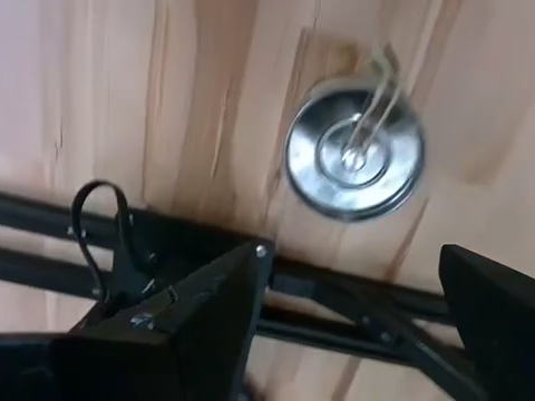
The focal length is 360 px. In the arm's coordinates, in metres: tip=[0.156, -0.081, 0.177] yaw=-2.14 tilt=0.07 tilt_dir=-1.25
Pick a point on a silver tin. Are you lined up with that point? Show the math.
Silver tin: pixel (352, 153)
Spot straight below the gripper: (326, 187)
Gap right in the image ~ 0.015 m
Gap up in the image ~ 0.020 m
Image right, in the arm's axes = (cos(yaw), sin(yaw)) = (cos(-2.14), sin(-2.14)) = (-0.539, -0.842)
Image up, in the arm's axes = (-sin(yaw), cos(yaw)) = (0.842, -0.539)
Move = gap right * image right + gap up * image up = 0.015 * (-0.539, -0.842) + 0.020 * (0.842, -0.539) = (0.009, -0.023) m
Goal = tip + move = (0.156, -0.081) + (0.009, -0.023) = (0.165, -0.104) m
Length of the move = sqrt(0.009**2 + (-0.023)**2) = 0.025 m
Lined up (within 0.02 m)? 0.025 >= 0.02, so no
